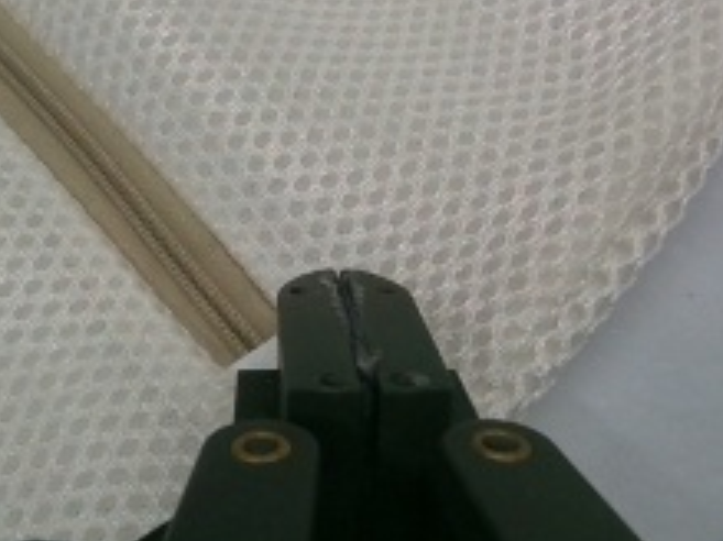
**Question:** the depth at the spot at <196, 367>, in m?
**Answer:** 0.097

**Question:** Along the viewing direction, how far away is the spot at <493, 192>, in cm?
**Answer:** 11.0

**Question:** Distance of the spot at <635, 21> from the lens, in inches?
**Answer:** 5.1

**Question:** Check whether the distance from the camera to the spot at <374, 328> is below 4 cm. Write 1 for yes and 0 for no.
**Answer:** 0

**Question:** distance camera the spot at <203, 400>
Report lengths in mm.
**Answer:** 95

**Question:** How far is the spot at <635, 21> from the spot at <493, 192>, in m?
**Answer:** 0.045

